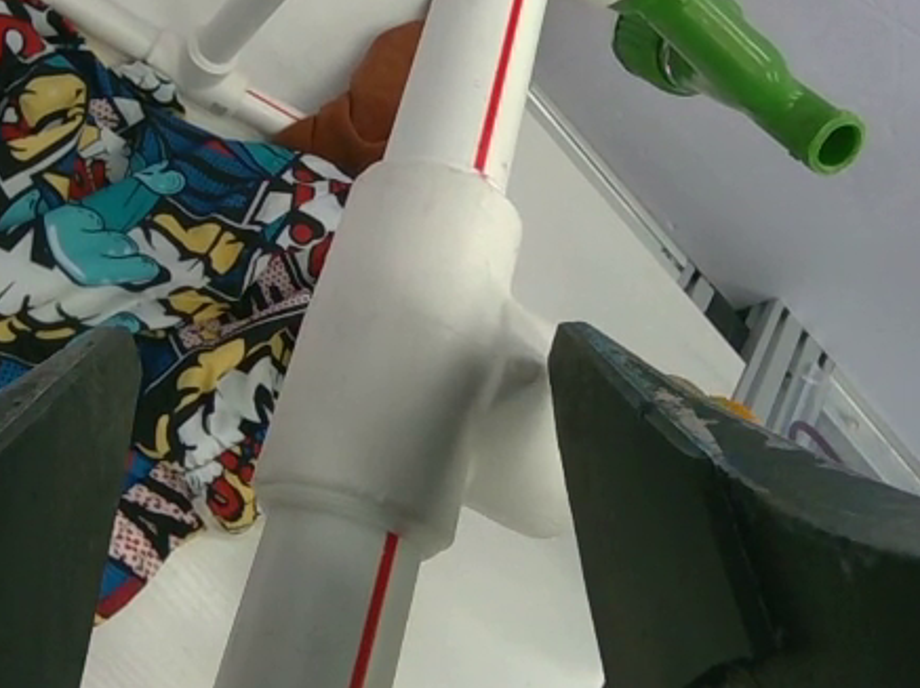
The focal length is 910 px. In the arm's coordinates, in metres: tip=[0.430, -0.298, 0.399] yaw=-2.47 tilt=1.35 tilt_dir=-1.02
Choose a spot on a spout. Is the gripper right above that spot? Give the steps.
Spout: at (689, 43)
Where the gripper would land: (340, 334)
Error right in the image ≈ 0.126 m
Error up in the image ≈ 0.113 m
Image right, in the arm's axes = (cos(yaw), sin(yaw)) = (cos(-2.47), sin(-2.47)) = (-0.783, -0.622)
Image up, in the arm's axes = (-sin(yaw), cos(yaw)) = (0.622, -0.783)
Move = error right * image right + error up * image up = 0.126 * (-0.783, -0.622) + 0.113 * (0.622, -0.783) = (-0.028, -0.167) m
New position = tip + move = (0.430, -0.298) + (-0.028, -0.167) = (0.402, -0.465) m
Distance to move = sqrt((-0.028)^2 + (-0.167)^2) = 0.169 m
Lined up (within 0.02 m)? 0.169 >= 0.02, so no
